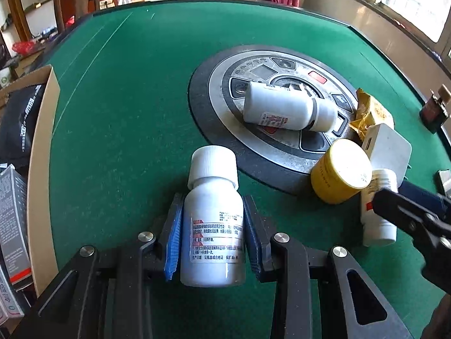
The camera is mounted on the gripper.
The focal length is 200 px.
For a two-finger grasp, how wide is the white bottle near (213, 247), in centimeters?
Roughly 3.0 centimeters.
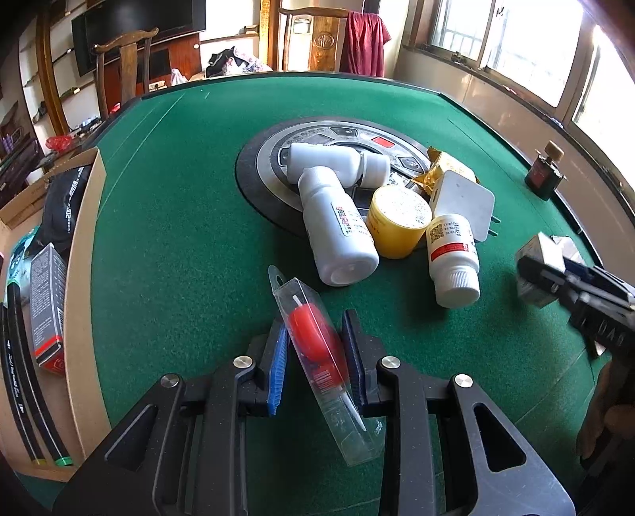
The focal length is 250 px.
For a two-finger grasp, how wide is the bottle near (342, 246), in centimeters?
Roughly 3.2 centimeters.
